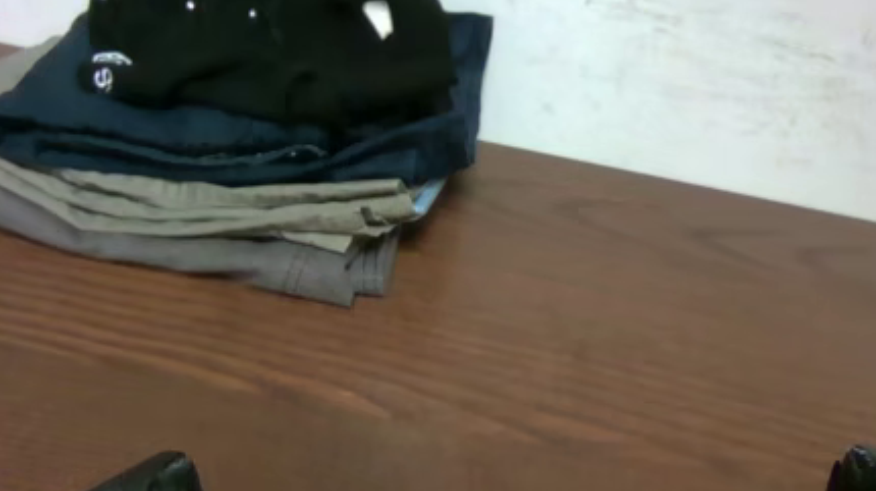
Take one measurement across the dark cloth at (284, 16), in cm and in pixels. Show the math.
Physical span ~ 21.9 cm
Edges: (91, 7), (445, 24)
Span in pixels = sqrt((445 - 91)**2 + (24 - 7)**2) = 354 px
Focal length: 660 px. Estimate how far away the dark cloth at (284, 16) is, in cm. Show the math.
Depth = focal length * physical span / span in pixels = 660 * 21.9 / 354 = 40.8 cm
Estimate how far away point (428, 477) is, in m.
0.29
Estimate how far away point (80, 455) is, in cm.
26.4
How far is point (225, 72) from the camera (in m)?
0.37
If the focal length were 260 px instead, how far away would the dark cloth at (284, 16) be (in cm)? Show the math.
Depth = focal length * physical span / span in pixels = 260 * 21.9 / 354 = 16.1 cm
